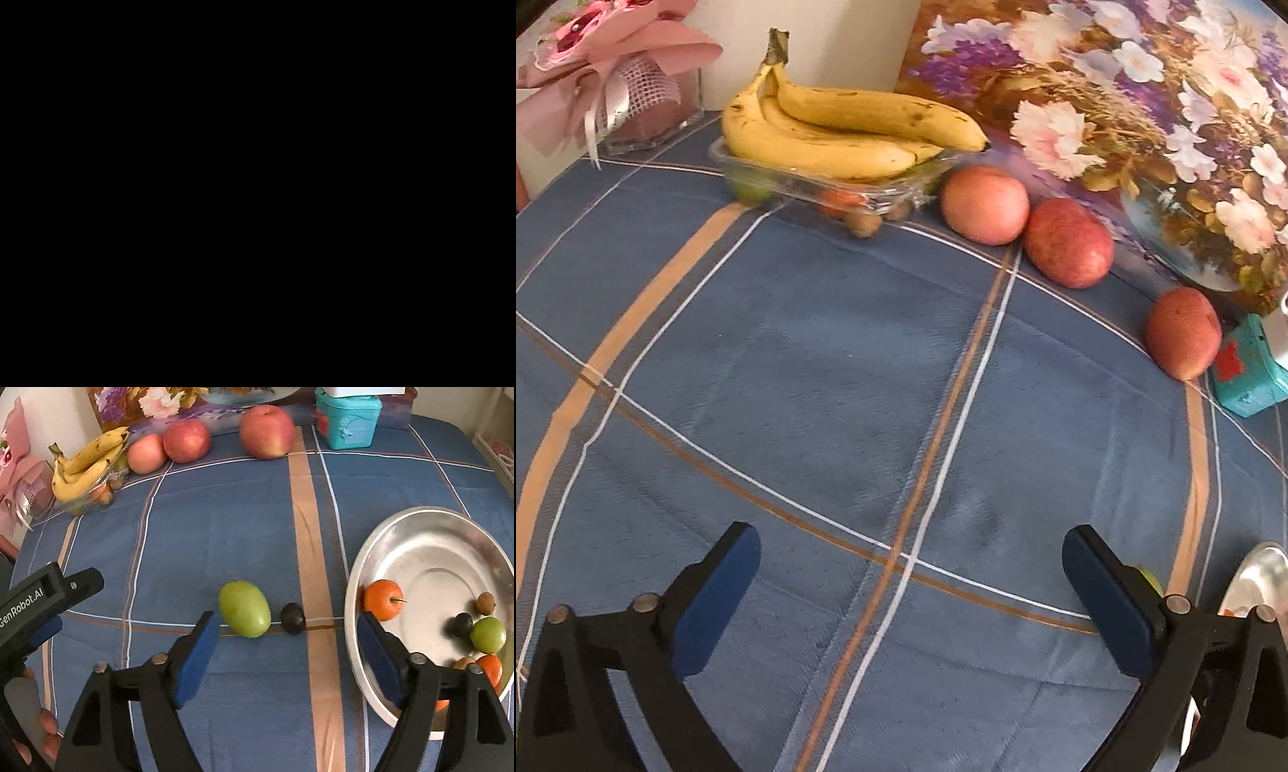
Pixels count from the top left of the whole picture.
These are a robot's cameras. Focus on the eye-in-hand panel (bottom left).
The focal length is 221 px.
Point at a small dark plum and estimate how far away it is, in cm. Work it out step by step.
Location: (293, 618)
Endpoints: (287, 603), (296, 635)
Span in the image = sqrt((296 - 287)**2 + (635 - 603)**2) = 33 px
Physical span ~ 2.8 cm
Depth = focal length * physical span / span in the image = 221 * 2.8 / 33 = 18.8 cm
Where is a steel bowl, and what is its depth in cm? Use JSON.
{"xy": [428, 539], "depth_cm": 21.3}
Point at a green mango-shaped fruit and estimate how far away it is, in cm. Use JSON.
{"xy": [245, 614], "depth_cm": 16.7}
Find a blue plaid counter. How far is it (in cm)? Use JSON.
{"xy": [224, 524], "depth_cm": 24.0}
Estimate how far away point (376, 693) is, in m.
0.13
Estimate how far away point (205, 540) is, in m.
0.23
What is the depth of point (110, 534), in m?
0.25
